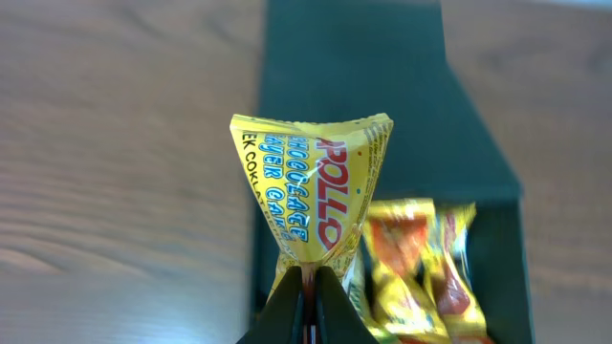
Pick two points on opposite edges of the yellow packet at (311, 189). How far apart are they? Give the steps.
Actual size: about 4.4 cm
Edges: (311, 124), (312, 265)
Size in pixels = sqrt((312 - 311)^2 + (265 - 124)^2) = 141 px
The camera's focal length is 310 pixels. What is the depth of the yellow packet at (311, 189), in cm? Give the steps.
Distance = focal length * actual size / size in pixels = 310 * 4.4 / 141 = 9.7 cm
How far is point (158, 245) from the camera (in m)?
0.267
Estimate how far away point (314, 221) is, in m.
0.089
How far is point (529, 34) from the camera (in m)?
0.371
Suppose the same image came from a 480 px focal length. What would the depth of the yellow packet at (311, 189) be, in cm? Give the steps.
Distance = focal length * actual size / size in pixels = 480 * 4.4 / 141 = 15.0 cm
